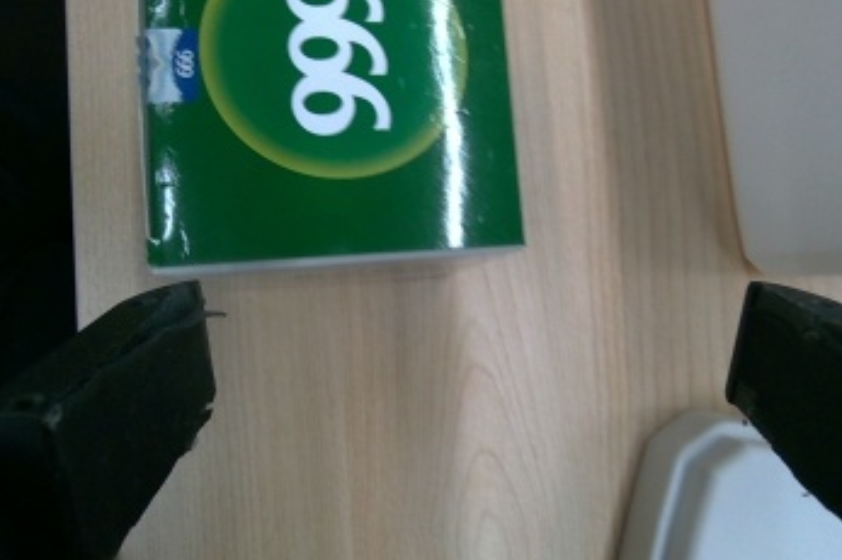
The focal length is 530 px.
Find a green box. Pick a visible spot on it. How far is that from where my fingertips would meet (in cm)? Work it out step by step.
Where the fingertips would meet: pixel (467, 309), depth ~ 11.2 cm
Green box: pixel (331, 149), depth ~ 10.3 cm
Forward = object depth - fingertip depth = 10.3 - 11.2 = -0.9 cm
Right of the fingertips ~ -2.7 cm
Down from the fingertips ~ -3.2 cm
Straight-line distance = sqrt(forward**2 + right**2 + down**2) = sqrt((-0.9)**2 + (-2.7)**2 + (-3.2)**2) = 4.3 cm
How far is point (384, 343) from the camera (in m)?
0.179
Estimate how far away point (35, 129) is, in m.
0.278
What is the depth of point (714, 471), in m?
0.168
